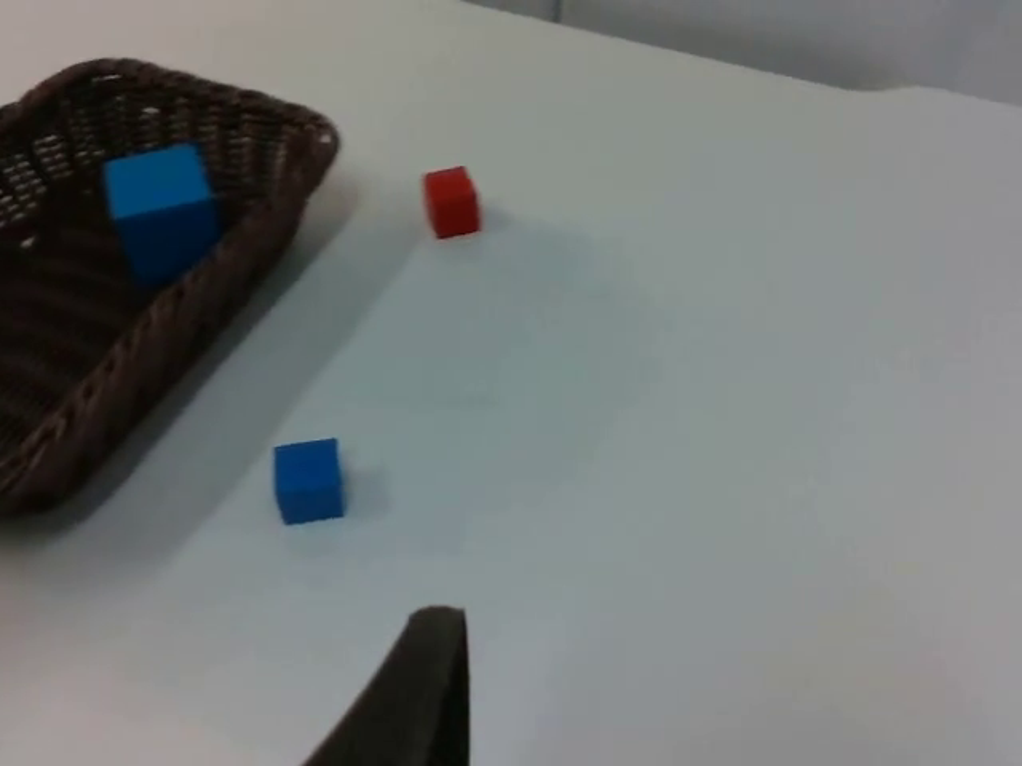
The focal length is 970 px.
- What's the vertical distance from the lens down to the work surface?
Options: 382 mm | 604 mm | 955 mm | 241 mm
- 382 mm
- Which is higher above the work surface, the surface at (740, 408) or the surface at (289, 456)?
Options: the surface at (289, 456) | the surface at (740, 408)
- the surface at (289, 456)
